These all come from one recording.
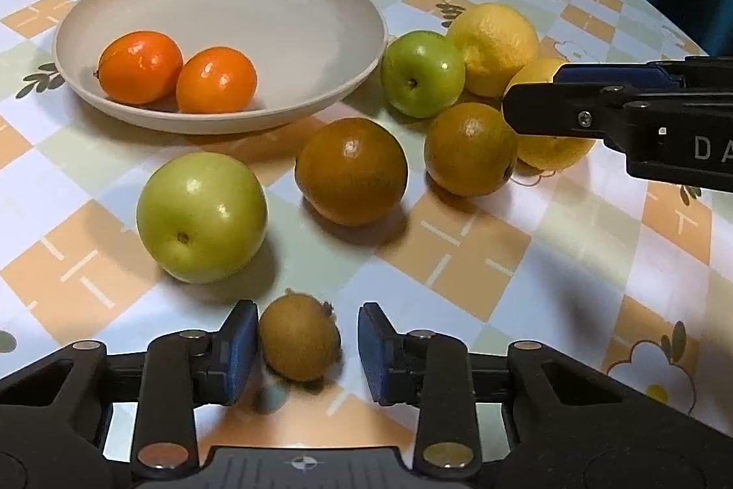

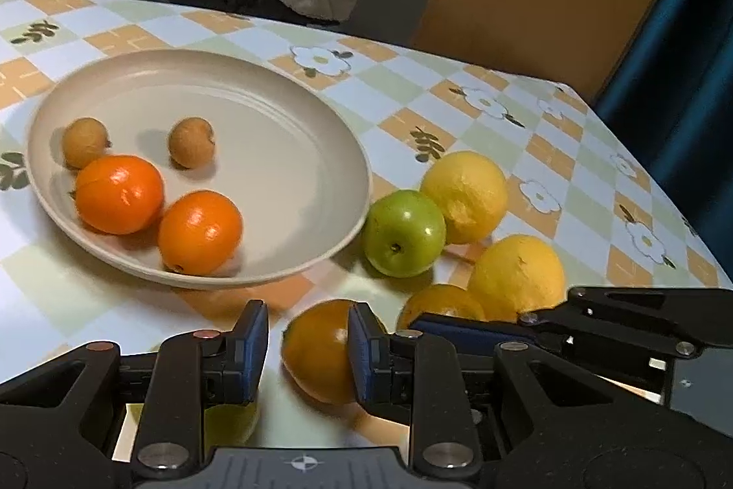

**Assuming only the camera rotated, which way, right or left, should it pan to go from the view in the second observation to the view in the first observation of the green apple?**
right

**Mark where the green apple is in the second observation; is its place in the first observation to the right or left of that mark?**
left

